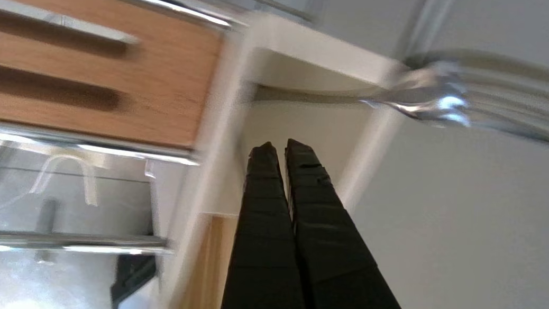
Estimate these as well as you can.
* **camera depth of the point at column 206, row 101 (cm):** 12.5
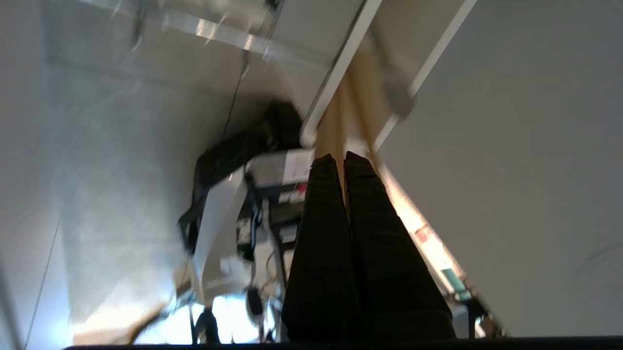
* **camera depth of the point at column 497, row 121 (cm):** 21.1
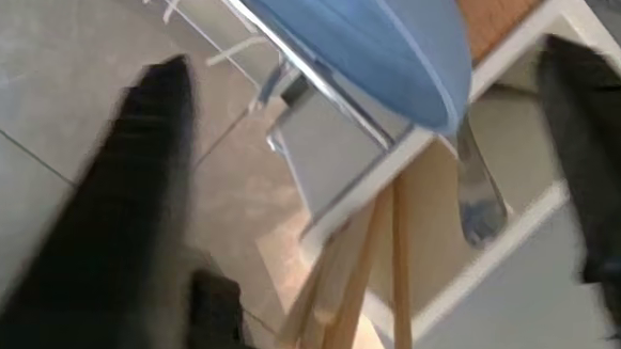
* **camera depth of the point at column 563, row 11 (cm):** 27.7
